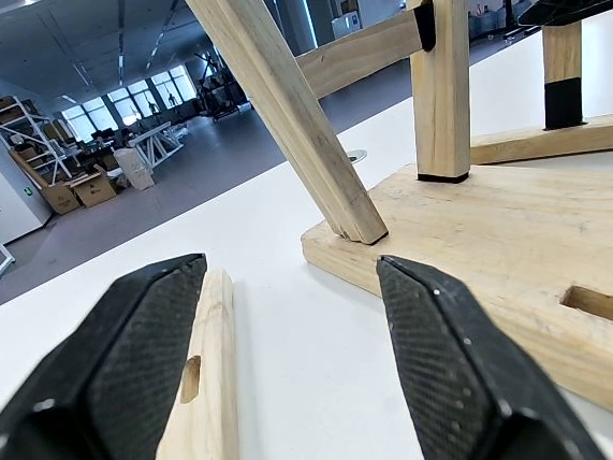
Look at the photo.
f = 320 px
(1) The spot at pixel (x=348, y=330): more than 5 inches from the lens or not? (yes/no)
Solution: Yes
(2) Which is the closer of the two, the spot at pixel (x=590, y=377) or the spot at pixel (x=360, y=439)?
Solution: The spot at pixel (x=590, y=377)
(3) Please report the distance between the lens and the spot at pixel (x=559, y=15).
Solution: 10.2 inches
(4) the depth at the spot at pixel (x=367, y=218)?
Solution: 8.2 inches
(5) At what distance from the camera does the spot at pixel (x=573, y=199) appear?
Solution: 7.4 inches
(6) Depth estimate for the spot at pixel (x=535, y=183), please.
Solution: 8.5 inches
